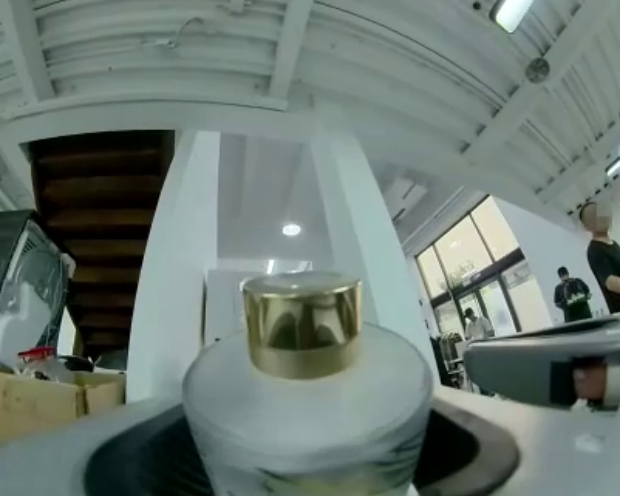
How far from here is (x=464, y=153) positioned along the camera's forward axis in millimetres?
2039

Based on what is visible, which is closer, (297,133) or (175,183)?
(175,183)

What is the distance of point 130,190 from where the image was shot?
1541 mm

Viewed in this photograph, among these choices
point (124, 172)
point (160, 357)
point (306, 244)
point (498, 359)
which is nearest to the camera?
point (498, 359)

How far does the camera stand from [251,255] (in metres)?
6.811

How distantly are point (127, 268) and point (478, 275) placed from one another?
279.48 inches

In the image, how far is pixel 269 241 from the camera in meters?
6.685

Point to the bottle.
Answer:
(305,464)

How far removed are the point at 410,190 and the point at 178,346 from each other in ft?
18.265

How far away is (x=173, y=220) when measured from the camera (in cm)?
98.9

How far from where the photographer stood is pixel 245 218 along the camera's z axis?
6067mm

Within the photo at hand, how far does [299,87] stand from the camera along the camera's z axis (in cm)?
148.1

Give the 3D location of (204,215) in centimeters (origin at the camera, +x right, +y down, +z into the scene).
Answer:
(-93.7, -30.6, 198.8)

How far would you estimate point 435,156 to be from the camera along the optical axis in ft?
6.090

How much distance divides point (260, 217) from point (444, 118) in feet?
16.497

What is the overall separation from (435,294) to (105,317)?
761.5cm

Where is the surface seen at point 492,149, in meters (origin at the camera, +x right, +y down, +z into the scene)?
(1.794, -1.017, 1.939)

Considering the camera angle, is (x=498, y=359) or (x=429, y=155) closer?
(x=498, y=359)
